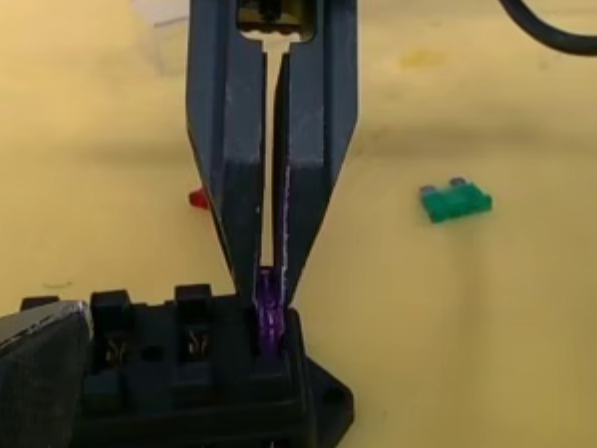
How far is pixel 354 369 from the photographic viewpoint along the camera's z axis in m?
0.184

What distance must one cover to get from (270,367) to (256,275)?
0.065 ft

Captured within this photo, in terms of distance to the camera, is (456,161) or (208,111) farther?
(456,161)

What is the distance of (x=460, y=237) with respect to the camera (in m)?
0.220

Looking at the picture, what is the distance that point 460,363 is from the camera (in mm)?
182

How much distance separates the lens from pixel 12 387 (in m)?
0.076

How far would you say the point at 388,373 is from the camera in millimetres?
182

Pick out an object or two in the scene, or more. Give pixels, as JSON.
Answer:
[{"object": "red fuse", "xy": [200, 201]}]

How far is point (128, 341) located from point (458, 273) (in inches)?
3.52

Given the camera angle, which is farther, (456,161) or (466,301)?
(456,161)

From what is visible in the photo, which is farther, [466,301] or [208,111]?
[466,301]

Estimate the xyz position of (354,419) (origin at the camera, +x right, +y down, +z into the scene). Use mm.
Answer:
(12, 43, 172)

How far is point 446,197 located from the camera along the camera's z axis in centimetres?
23.2

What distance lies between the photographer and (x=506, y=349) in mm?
184

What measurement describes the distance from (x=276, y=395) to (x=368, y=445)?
0.090ft

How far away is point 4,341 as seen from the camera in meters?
0.079

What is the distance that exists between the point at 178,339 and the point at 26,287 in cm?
8.1

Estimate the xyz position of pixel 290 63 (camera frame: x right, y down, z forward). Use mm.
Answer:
(-2, -31, 156)
